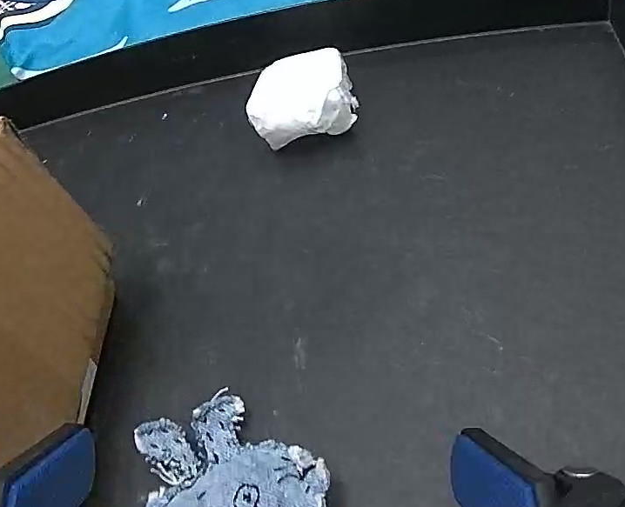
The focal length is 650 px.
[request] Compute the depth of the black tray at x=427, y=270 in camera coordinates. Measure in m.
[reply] approximately 0.232m
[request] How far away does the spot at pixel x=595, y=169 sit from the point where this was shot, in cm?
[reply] approximately 24.0cm
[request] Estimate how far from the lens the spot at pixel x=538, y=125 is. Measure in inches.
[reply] approximately 10.2in
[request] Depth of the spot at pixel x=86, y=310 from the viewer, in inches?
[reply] approximately 8.4in
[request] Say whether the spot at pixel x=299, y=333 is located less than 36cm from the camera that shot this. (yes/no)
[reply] yes
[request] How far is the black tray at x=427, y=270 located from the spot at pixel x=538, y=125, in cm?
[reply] approximately 8.5cm
